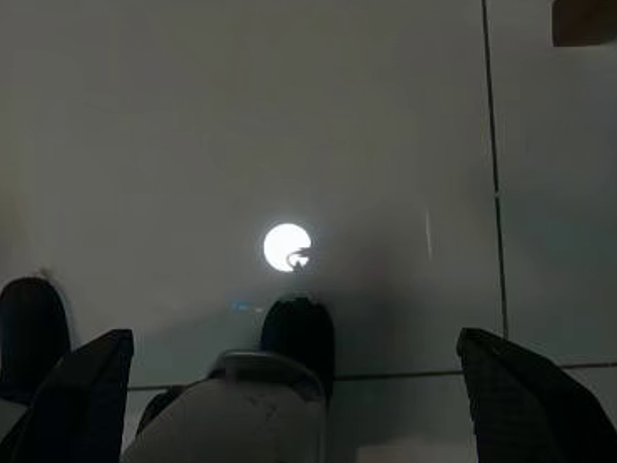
depth to the spot at x=27, y=204: 24.3 inches
the spot at x=92, y=293 camera range: 24.1 inches
the spot at x=479, y=45 depth estimate: 23.6 inches
the spot at x=450, y=223 to the spot at x=92, y=293 straight line: 12.9 inches
the spot at x=450, y=223 observed depth: 23.5 inches
